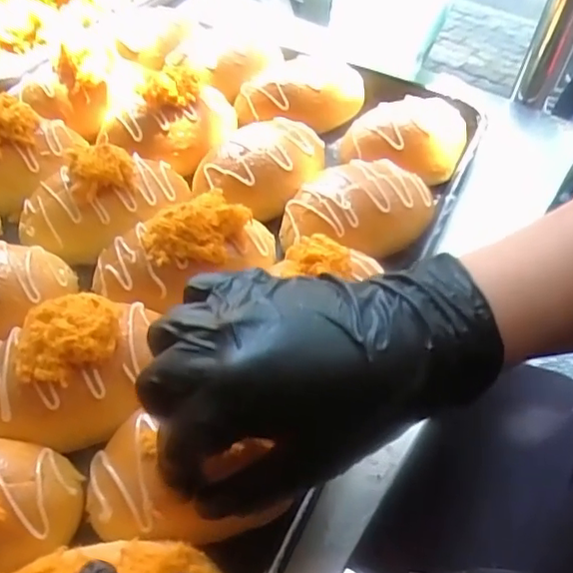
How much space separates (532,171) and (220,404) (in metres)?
0.59

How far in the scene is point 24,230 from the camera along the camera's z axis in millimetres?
422

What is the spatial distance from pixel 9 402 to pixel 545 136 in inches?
23.05

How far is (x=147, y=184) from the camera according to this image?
1.429 ft

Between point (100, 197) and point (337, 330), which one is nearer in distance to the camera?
point (337, 330)

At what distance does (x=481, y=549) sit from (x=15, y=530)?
0.834 ft

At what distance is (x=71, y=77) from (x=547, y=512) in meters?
0.48

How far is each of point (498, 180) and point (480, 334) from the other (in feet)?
1.65

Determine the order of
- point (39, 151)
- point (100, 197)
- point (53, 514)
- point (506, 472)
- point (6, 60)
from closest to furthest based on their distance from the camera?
point (53, 514)
point (506, 472)
point (100, 197)
point (39, 151)
point (6, 60)

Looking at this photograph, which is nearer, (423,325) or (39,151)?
(423,325)

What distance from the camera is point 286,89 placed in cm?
52.4

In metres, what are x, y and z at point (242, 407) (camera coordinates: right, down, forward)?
(-0.016, 0.044, 0.212)

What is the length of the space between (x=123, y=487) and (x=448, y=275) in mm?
189

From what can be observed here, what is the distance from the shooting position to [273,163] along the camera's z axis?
0.45 meters

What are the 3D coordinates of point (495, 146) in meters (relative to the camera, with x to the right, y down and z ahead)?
(0.227, -0.152, 0.636)

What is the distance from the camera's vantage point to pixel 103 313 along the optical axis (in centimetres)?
32.2

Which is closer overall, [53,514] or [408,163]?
[53,514]

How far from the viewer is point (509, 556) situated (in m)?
0.33

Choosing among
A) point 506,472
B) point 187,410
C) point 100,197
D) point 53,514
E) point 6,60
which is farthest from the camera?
point 6,60

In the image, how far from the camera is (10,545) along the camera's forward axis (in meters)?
0.27

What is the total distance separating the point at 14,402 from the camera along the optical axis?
310 millimetres

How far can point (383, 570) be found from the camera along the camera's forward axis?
409mm

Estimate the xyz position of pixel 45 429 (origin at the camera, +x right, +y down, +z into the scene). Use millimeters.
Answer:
(-131, 78, 317)
